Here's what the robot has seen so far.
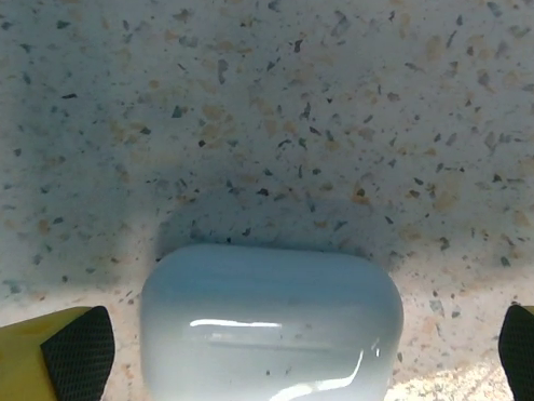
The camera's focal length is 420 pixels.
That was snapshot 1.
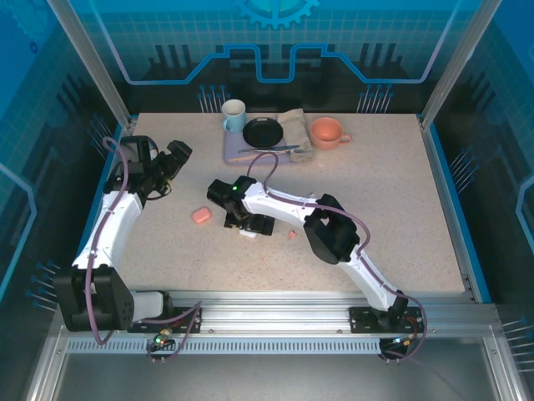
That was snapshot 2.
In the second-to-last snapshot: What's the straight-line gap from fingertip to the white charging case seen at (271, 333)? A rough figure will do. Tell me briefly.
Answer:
8 mm in a straight line.
